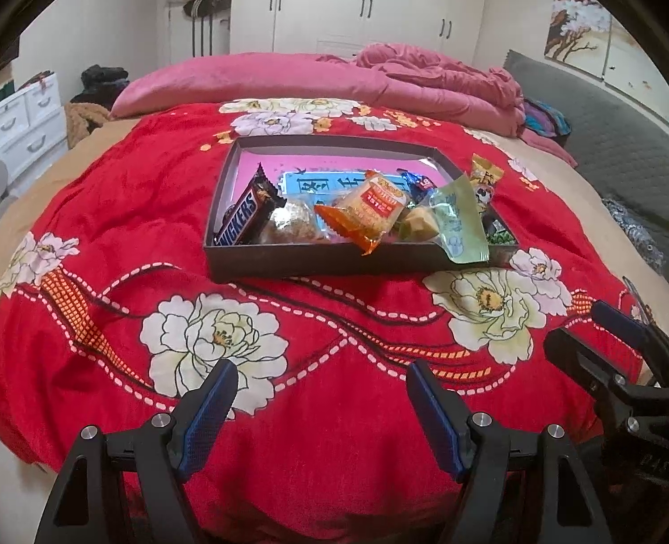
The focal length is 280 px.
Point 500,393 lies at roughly 0.17 m from the camera.
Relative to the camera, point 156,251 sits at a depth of 0.21 m.
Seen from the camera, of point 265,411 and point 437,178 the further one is point 437,178.
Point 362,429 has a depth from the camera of 0.14 m.
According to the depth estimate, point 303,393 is 0.15 m from the camera.
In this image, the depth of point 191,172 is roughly 0.30 m.
